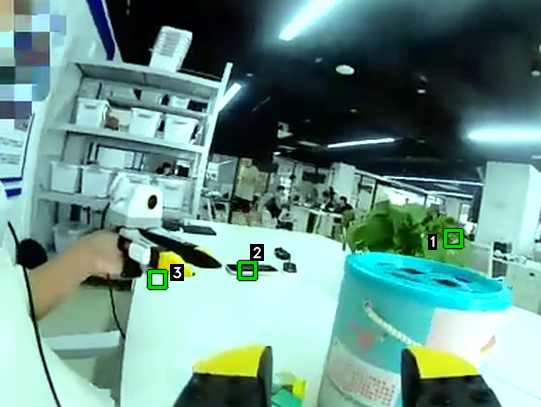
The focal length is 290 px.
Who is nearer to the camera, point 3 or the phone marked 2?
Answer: Point 3
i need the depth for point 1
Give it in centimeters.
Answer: 64.3 centimetres
